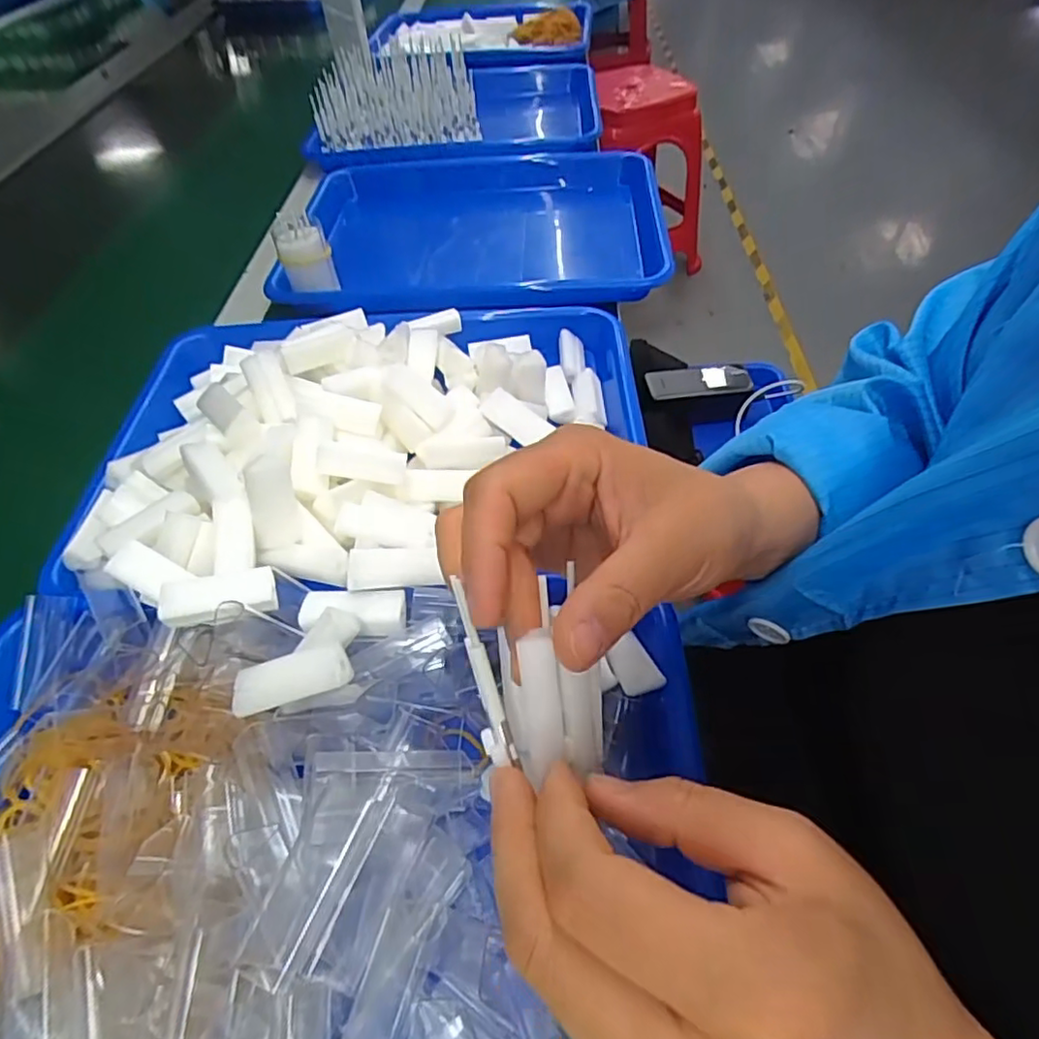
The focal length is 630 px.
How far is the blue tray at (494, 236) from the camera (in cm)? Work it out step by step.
Endpoints: (271, 269), (674, 258)
Physical span: about 37.1 cm
Span in the image = sqrt((674 - 271)^2 + (269 - 258)^2) = 403 px
Distance from the camera = focal length * physical span / span in the image = 630 * 37.1 / 403 = 58.0 cm
